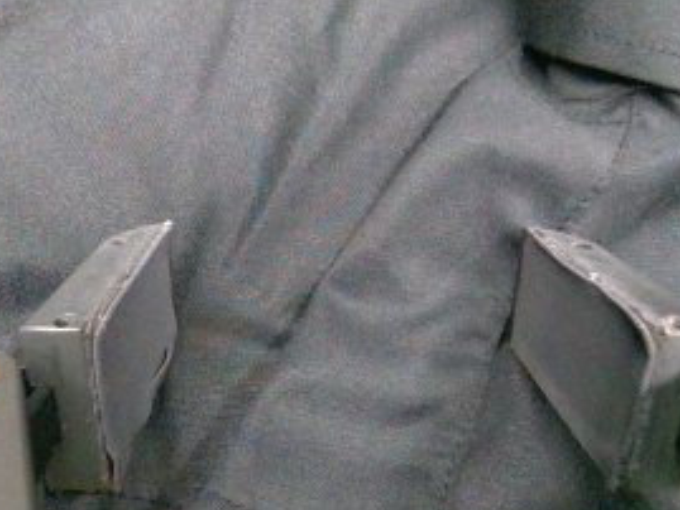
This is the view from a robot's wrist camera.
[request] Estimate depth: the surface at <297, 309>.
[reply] about 12.0 centimetres
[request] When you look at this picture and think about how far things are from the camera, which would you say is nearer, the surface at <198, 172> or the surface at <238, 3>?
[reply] the surface at <198, 172>
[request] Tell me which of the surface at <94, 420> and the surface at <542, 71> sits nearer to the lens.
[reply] the surface at <94, 420>
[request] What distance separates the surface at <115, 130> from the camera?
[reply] about 13.8 centimetres
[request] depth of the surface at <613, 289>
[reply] about 8.3 centimetres
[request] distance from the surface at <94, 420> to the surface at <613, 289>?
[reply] about 7.4 centimetres
